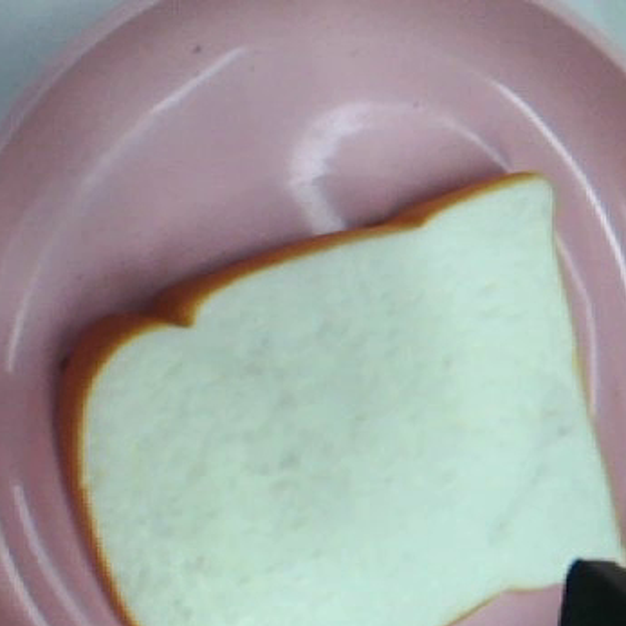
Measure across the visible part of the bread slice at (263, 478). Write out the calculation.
True span ≈ 12.6 cm
Endpoints: (86, 535), (577, 377)
Span in pixels = √((577 − 86)² + (535 − 377)²) = 516 px
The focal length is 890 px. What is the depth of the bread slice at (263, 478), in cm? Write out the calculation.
Depth = focal length × true span ÷ span in pixels = 890 × 12.6 ÷ 516 = 21.7 cm
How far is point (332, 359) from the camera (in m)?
0.199
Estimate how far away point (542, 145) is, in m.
0.226
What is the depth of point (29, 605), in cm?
19.2
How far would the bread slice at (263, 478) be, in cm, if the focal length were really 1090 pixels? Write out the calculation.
Depth = focal length × true span ÷ span in pixels = 1090 × 12.6 ÷ 516 = 26.6 cm
